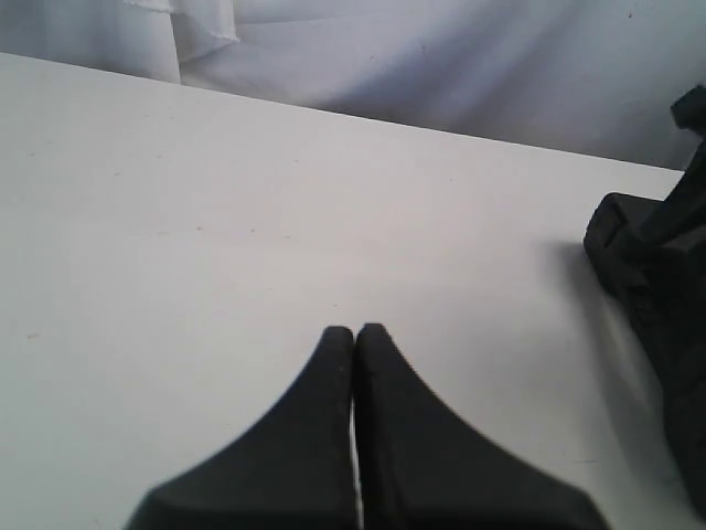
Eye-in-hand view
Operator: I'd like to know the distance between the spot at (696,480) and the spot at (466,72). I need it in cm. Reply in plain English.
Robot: The spot at (696,480) and the spot at (466,72) are 65.5 cm apart.
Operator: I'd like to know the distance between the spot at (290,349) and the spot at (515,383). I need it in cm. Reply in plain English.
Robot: The spot at (290,349) and the spot at (515,383) are 14.8 cm apart.
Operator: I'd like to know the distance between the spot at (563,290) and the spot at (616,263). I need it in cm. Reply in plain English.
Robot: The spot at (563,290) and the spot at (616,263) are 4.4 cm apart.
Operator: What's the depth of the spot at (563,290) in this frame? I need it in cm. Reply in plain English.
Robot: Seen from the camera, the spot at (563,290) lies at a depth of 44.1 cm.
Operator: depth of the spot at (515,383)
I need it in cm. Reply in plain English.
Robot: The distance from the camera to the spot at (515,383) comes out to 35.4 cm.
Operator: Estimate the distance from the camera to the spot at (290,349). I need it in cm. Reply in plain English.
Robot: The spot at (290,349) is at a depth of 35.4 cm.
